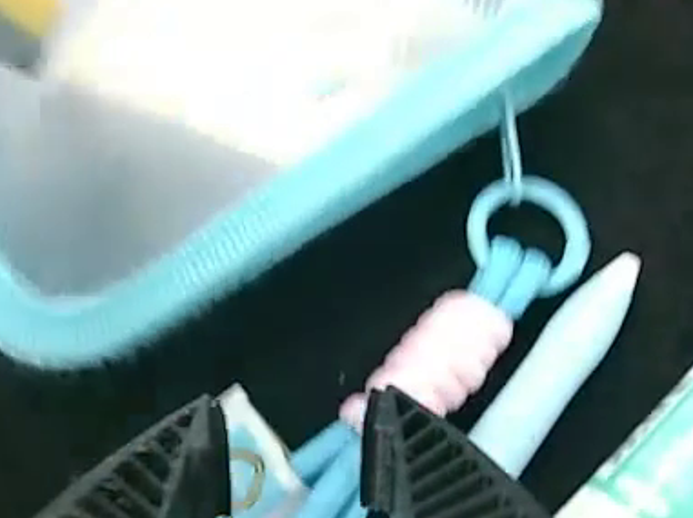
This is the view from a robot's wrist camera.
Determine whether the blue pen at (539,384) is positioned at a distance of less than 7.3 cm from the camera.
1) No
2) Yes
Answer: 1)
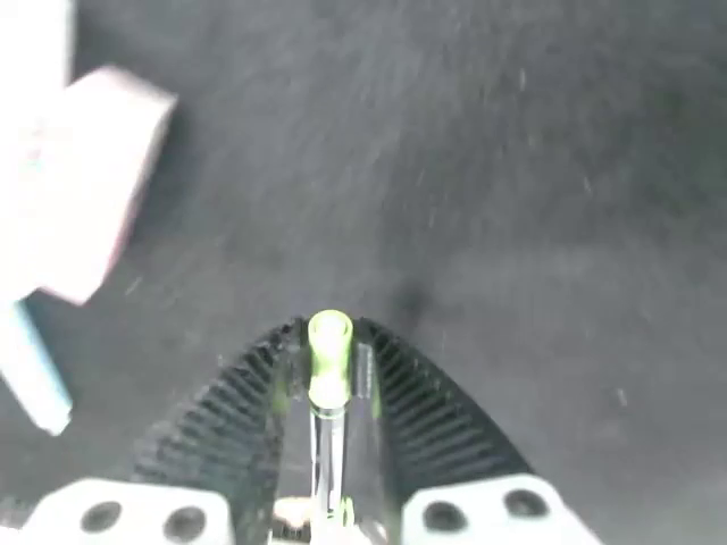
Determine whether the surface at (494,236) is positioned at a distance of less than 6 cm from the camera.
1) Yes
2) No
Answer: 2)
